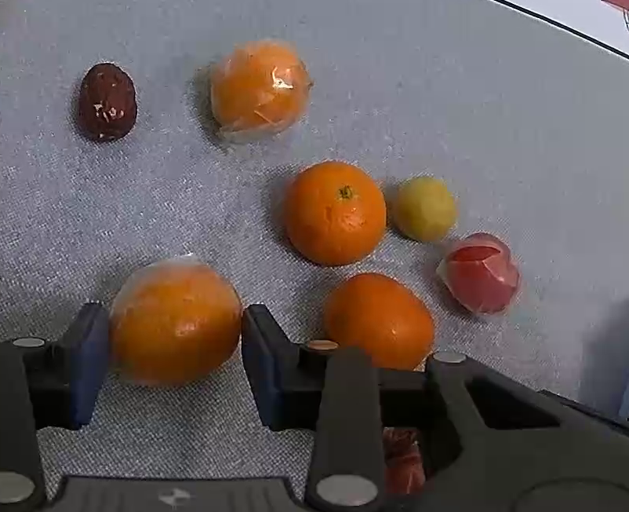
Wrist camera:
the plastic-wrapped orange located at (176,319) vs point (580,126) farther: point (580,126)
direct distance the plastic-wrapped orange located at (176,319)–point (580,126) (centimetres): 28.3
lens-to-point (332,184) distance (centimetres): 20.8
range point (597,145) to point (332,184) (centimetres): 21.0
point (597,145) distance to camera (centimetres): 32.5
